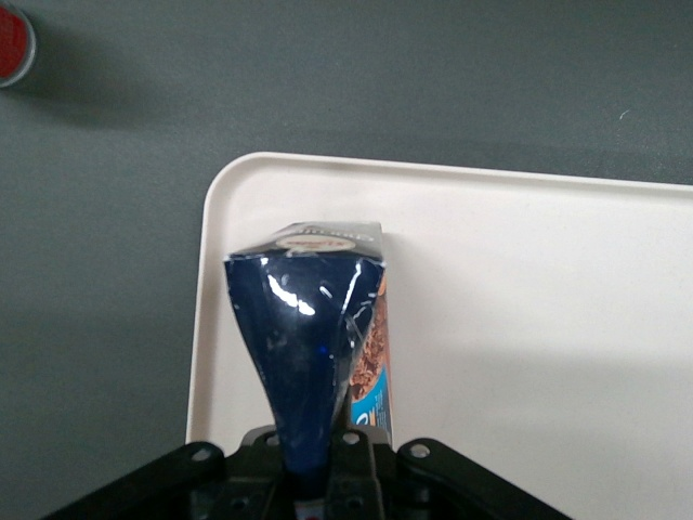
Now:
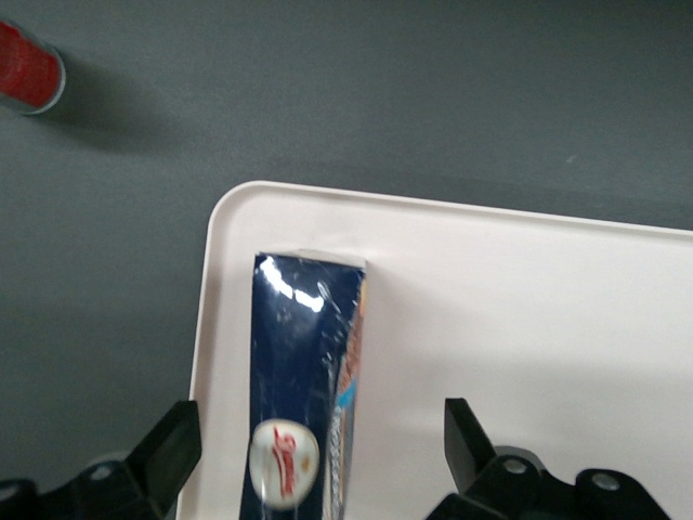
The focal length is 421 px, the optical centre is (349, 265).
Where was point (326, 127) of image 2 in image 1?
[337, 87]
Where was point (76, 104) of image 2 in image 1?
[50, 75]
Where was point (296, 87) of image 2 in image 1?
[301, 42]
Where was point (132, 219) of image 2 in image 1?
[117, 204]
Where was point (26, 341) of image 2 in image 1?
out of view
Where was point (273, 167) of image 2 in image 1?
[277, 136]
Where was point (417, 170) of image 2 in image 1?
[447, 132]
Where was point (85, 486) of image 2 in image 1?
on the gripper
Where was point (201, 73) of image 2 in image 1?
[192, 32]
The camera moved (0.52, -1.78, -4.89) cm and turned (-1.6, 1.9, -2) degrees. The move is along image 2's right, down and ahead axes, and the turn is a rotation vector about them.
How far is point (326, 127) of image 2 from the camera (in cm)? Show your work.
Match in image 1: (337, 87)
Lens distortion: small
Without the rotation = (337, 87) rotated by (1.6, -1.9, 2) degrees = (329, 72)
Parallax in y = 72 - 127 = -55 px
Pixels from centre = 72 - 265 = -193 px
Depth = (focal length * move down - pixels from centre * move ahead) / parallax = (421 * (-1.78) - (-193) * (-4.89)) / (-55) = (-749.38 - 943.77) / (-55) = -1693.15 / (-55) = 30.8 cm
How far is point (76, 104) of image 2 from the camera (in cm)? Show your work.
Match in image 1: (50, 75)
Lens distortion: small
Without the rotation = (50, 75) rotated by (1.6, -1.9, 2) degrees = (32, 45)
Parallax in y = 45 - 104 = -59 px
Pixels from centre = 45 - 265 = -220 px
Depth = (focal length * move down - pixels from centre * move ahead) / parallax = (421 * (-1.78) - (-220) * (-4.89)) / (-59) = (-749.38 - 1075.8) / (-59) = -1825.18 / (-59) = 30.9 cm
